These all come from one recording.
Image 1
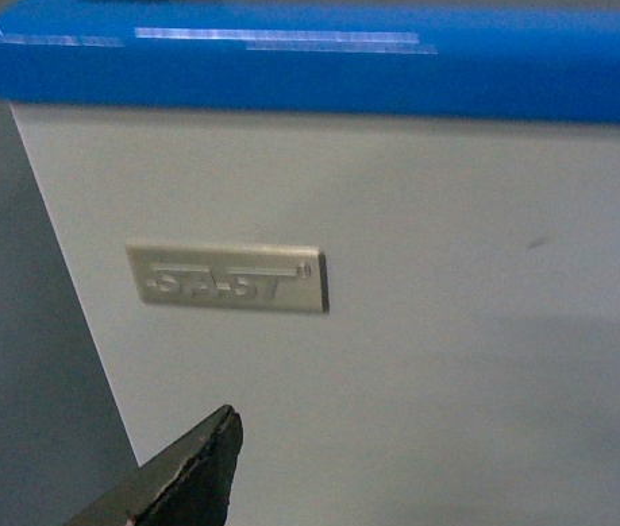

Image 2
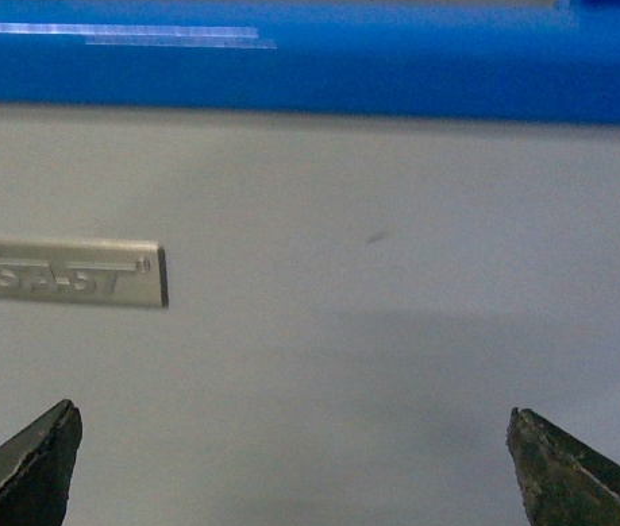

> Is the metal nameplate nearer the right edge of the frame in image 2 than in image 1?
no
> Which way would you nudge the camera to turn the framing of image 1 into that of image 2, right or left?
right
